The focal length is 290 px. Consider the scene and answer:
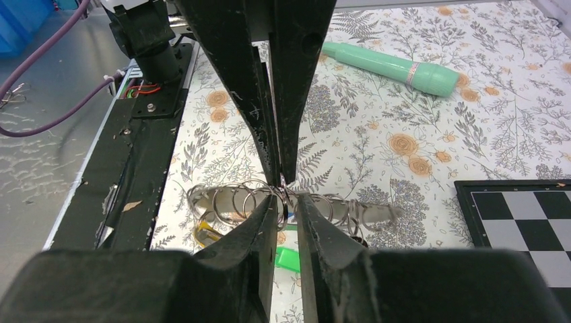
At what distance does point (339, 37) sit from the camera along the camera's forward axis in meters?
0.577

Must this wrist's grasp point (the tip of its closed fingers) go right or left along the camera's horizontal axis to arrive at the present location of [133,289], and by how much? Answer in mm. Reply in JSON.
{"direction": "left", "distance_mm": 16}

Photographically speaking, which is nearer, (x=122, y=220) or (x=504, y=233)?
(x=504, y=233)

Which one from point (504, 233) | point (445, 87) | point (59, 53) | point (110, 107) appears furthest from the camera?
point (59, 53)

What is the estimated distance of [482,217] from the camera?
0.326 m

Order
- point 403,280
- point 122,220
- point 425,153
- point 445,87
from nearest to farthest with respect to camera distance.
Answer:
point 403,280, point 122,220, point 425,153, point 445,87

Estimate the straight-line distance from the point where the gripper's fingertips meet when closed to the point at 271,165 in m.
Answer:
0.020

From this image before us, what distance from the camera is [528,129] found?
0.420 metres

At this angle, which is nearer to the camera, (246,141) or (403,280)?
(403,280)

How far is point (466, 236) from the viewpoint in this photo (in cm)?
33.5

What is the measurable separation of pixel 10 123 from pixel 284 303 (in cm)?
53.7

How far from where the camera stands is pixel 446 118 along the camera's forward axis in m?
0.440

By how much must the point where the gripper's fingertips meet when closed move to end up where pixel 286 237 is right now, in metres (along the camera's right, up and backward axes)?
(-0.001, -0.068, -0.197)

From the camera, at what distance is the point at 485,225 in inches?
12.61

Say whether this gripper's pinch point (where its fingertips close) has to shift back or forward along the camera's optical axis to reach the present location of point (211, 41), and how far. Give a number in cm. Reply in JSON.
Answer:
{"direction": "back", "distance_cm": 5.3}

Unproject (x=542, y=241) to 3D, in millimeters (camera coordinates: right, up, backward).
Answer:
(271, -82, -307)

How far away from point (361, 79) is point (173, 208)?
36.5 cm

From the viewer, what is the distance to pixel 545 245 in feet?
0.996

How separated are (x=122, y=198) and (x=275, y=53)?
0.364 metres

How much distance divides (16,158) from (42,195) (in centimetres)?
10.0

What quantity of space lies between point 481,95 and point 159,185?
1.678 ft

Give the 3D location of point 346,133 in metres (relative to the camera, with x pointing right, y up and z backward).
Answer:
(0.086, 0.046, -0.433)

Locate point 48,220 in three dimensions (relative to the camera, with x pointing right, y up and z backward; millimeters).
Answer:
(-309, -72, -372)

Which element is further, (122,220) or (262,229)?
(122,220)

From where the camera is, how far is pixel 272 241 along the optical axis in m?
0.109

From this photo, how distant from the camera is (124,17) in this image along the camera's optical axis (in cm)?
38.9

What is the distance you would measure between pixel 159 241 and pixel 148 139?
0.171m
